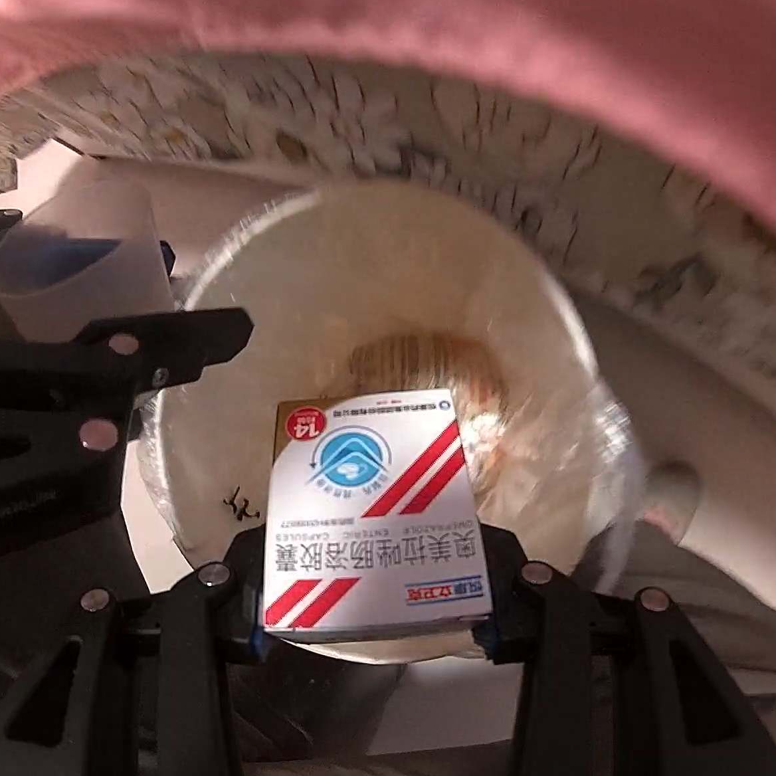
(1) Depth to the small white carton located at [372, 549], please.
Solution: The camera is 7.3 centimeters from the small white carton located at [372, 549].
(2) How wide does the small white carton located at [372, 549] measure?
Solution: It measures about 4.1 centimeters.
